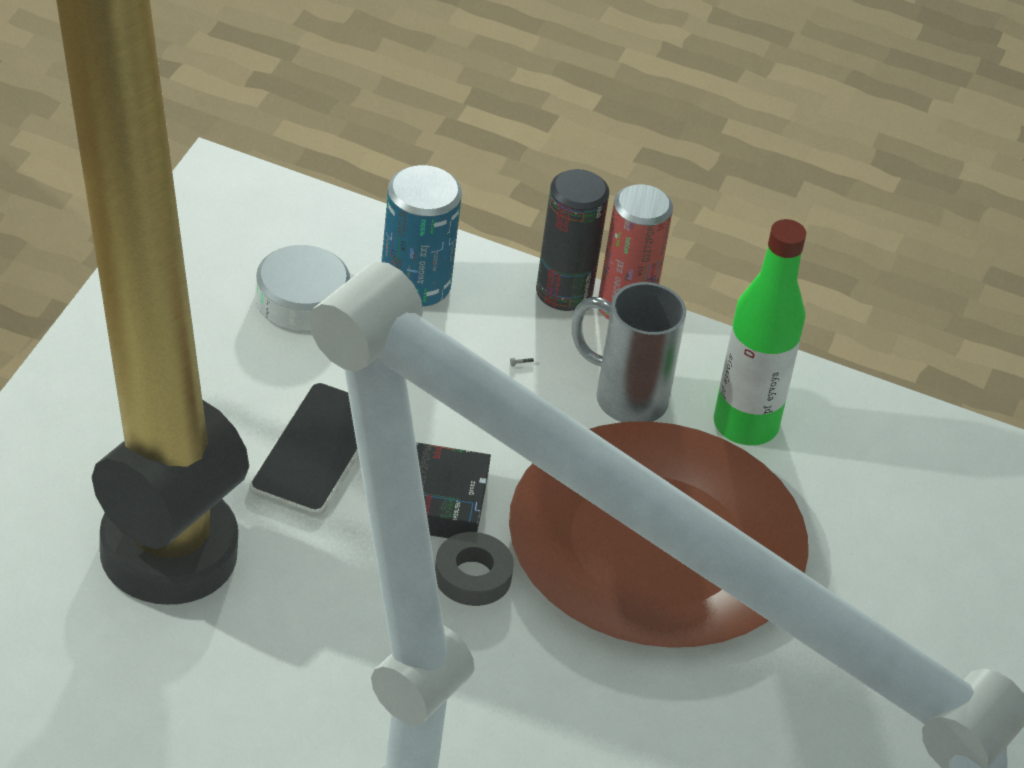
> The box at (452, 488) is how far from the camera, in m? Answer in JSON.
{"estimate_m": 2.57}
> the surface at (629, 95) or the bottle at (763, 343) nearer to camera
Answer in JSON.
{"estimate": "bottle at (763, 343)"}
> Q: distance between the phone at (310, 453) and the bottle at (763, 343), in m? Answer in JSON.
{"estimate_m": 0.40}
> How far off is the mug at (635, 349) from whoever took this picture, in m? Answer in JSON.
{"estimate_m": 2.61}
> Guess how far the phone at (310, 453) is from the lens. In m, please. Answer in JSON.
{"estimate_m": 2.60}
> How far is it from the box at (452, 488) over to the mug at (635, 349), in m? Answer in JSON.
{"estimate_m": 0.20}
